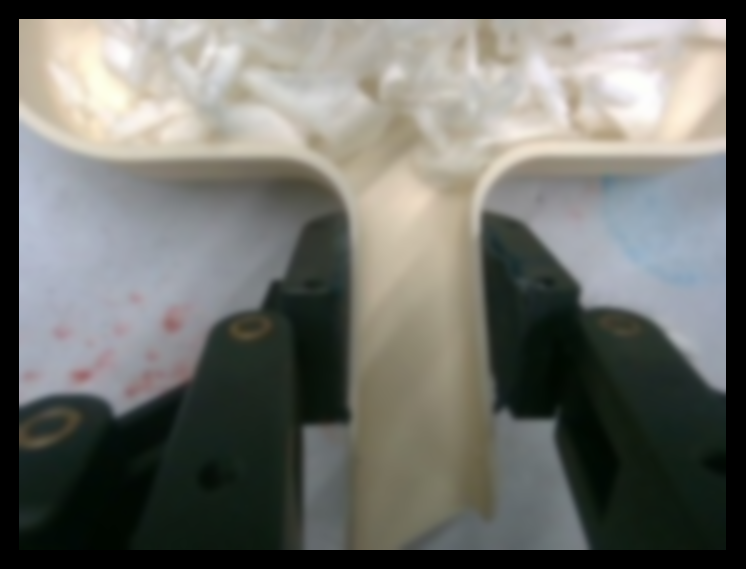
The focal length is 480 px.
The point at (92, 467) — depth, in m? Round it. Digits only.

0.05

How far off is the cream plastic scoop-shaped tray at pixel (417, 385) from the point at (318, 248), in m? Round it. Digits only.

0.04

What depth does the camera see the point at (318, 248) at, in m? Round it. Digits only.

0.08

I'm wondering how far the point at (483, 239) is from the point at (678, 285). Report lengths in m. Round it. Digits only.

0.06

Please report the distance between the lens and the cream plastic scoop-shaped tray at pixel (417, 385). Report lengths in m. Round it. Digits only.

0.10

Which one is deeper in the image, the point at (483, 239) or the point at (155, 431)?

point at (483, 239)

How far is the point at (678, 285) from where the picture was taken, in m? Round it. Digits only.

0.11

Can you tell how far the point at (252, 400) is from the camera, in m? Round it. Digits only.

0.05

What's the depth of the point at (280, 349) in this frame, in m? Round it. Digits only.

0.06

